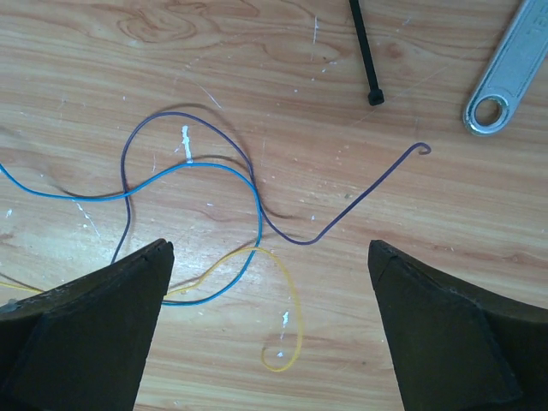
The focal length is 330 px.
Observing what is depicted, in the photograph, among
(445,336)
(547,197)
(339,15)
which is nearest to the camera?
(445,336)

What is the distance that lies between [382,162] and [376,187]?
0.02 m

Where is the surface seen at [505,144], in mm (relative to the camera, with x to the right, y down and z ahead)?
(143, -36, 202)

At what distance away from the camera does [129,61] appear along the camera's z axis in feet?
0.66

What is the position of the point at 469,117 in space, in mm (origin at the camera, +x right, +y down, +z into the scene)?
(116, -50, 193)

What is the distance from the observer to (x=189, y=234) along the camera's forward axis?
232 mm

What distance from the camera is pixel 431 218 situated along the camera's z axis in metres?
0.22

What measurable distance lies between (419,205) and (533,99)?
87 millimetres

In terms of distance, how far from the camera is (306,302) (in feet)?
0.80

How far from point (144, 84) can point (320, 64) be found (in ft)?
0.35

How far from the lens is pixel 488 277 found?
0.23 meters

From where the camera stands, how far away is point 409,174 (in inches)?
8.30

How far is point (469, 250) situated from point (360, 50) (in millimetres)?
150

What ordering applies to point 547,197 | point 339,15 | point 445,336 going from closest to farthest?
point 445,336 → point 339,15 → point 547,197

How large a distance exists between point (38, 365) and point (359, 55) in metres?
0.20

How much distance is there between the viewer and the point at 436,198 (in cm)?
21.4

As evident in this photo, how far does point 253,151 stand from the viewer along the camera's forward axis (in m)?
0.21

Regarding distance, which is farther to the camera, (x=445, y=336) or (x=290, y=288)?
(x=290, y=288)

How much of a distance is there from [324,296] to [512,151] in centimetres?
15.3

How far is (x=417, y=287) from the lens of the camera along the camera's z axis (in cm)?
10.0

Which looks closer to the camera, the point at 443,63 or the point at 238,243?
the point at 443,63

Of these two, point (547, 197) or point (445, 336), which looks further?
point (547, 197)

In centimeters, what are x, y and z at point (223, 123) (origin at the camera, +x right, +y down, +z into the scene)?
(-3.0, -5.0, 20.8)
